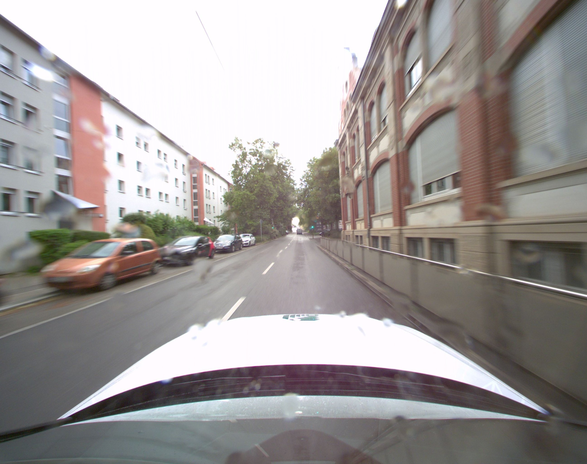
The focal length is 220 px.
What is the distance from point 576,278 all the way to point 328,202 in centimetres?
2337

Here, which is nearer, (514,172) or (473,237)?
(514,172)

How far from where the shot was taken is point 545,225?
392 cm

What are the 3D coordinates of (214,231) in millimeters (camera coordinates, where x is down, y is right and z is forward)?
(70, -12792, 33814)

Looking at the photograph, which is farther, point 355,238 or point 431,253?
point 355,238

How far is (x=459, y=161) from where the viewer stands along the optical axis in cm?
600

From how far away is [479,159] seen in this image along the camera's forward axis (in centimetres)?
523

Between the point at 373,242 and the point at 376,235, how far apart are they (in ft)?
3.10

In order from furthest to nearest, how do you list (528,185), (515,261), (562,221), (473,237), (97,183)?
(97,183) > (473,237) > (515,261) > (528,185) > (562,221)

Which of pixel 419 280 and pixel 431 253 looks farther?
pixel 431 253

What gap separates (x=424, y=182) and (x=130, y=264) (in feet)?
35.7

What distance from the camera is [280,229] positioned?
192ft

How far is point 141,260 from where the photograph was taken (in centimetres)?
804

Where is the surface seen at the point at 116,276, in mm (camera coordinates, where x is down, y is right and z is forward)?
(1453, -5791, 7016)

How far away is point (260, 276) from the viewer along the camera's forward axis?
7523 millimetres

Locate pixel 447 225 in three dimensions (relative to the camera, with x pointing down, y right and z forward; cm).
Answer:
(-15, 444, 651)

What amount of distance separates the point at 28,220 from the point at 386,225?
68.9ft

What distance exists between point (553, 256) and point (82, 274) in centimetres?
1089

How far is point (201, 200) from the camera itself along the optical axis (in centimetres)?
3549

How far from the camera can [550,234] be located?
3.84 meters

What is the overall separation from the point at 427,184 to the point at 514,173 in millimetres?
3821

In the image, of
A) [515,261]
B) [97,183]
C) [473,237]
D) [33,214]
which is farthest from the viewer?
[97,183]

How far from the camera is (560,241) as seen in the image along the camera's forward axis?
150 inches
